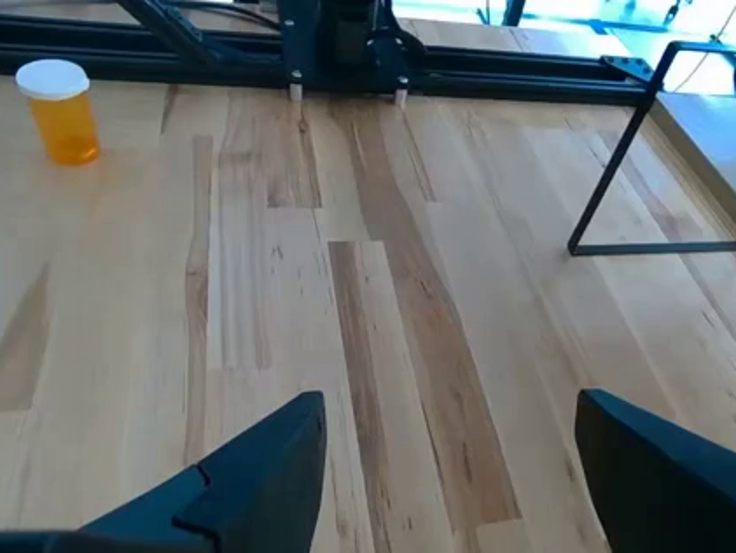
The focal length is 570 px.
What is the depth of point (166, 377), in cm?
34.0
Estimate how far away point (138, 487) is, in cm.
29.6
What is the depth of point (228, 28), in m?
0.607
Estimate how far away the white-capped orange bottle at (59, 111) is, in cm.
40.3
